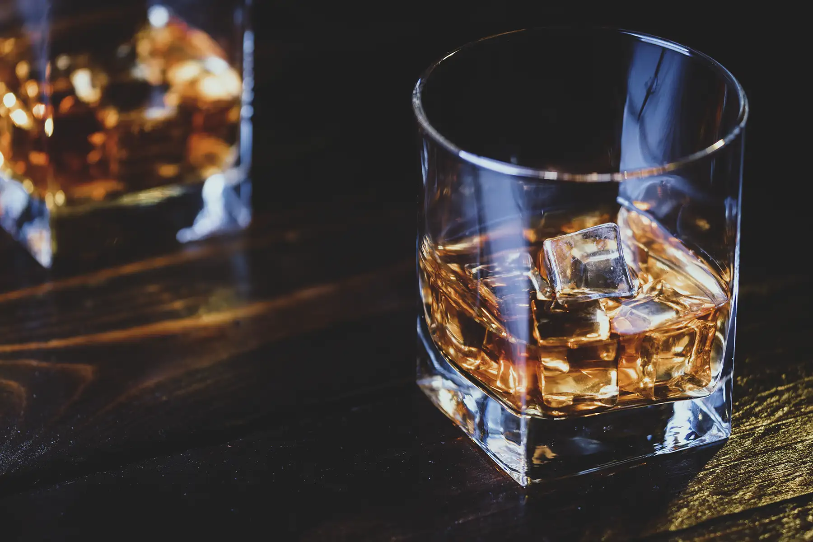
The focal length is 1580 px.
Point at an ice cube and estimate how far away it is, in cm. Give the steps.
Position in the image: (666, 258)
Edges: (618, 220), (723, 303)
Size in the image = sqrt((723 - 618)^2 + (303 - 220)^2) = 134 px
Physical size ≈ 3.5 cm
Depth = focal length * physical size / size in the image = 1580 * 3.5 / 134 = 41.3 cm
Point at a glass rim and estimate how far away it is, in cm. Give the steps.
Position in the image: (583, 175)
Edges: (419, 122), (746, 114)
Size in the image = sqrt((746 - 419)^2 + (122 - 114)^2) = 327 px
Physical size ≈ 7.8 cm
Depth = focal length * physical size / size in the image = 1580 * 7.8 / 327 = 37.7 cm
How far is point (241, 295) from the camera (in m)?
0.483
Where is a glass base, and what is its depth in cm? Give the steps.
Position in the image: (569, 434)
Edges: (420, 388), (727, 436)
Size in the image = sqrt((727 - 420)^2 + (436 - 388)^2) = 311 px
Physical size ≈ 8.0 cm
Depth = focal length * physical size / size in the image = 1580 * 8.0 / 311 = 40.6 cm
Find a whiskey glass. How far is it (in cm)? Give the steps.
Position in the image: (578, 246)
Edges: (578, 32), (581, 470)
Size in the image = sqrt((581 - 578)^2 + (470 - 32)^2) = 438 px
Physical size ≈ 11.2 cm
Depth = focal length * physical size / size in the image = 1580 * 11.2 / 438 = 40.4 cm
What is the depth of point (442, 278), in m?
0.407
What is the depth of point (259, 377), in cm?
44.9
